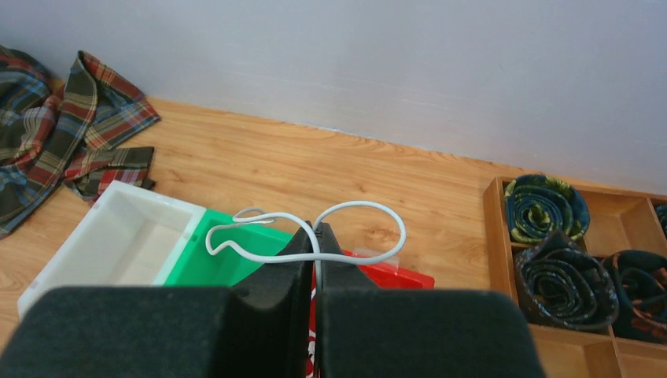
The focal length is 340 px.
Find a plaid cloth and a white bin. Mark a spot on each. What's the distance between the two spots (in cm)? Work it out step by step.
Plaid cloth: pixel (545, 204), depth ≈ 39.2 cm
White bin: pixel (123, 246), depth ≈ 40.6 cm
Gap in the image plane ≈ 50.3 cm
Depth gap = 40.6 - 39.2 = 1.4 cm
Straight-line distance = sqrt(gap in the image plane^2 + depth gap^2) = sqrt(50.3^2 + 1.4^2) = 50.3 cm
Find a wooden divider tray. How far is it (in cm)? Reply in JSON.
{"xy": [582, 354], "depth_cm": 34.3}
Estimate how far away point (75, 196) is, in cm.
46.0
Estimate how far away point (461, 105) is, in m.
0.412
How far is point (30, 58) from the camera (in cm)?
54.1
